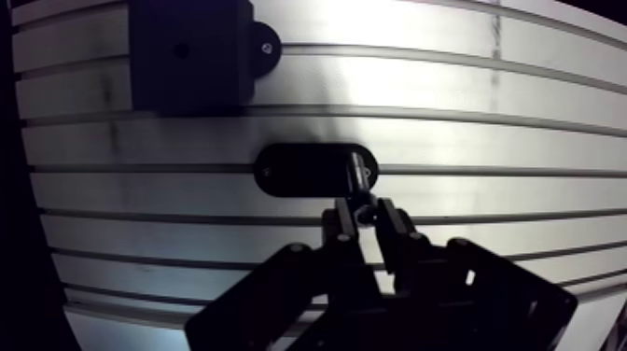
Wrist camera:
- the depth at the spot at 567,217? Reply in plain English.
- Somewhere near 323 millimetres.
- Depth estimate for the spot at 507,27, please. Reply in plain English.
- Approximately 258 millimetres.
- Tell me the distance from the camera to the spot at 482,81. Reply in plain English.
- Roughly 276 millimetres.
